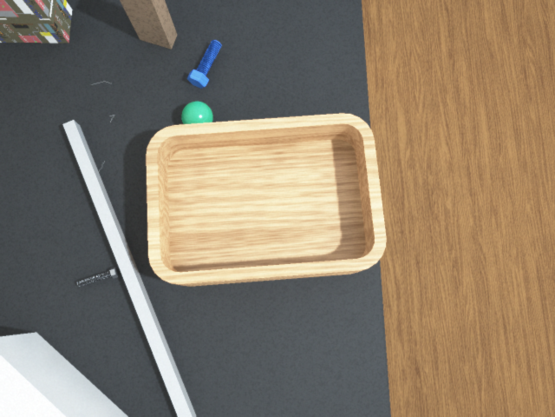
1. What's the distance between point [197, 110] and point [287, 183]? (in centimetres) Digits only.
9.4
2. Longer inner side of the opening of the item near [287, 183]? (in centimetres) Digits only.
15.7
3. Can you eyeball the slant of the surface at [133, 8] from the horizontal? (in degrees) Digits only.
90
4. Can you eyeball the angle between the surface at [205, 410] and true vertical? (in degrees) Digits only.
90
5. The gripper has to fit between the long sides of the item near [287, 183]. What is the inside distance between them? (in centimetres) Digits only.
10.4
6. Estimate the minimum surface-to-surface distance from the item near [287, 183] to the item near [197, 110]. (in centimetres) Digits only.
0.5
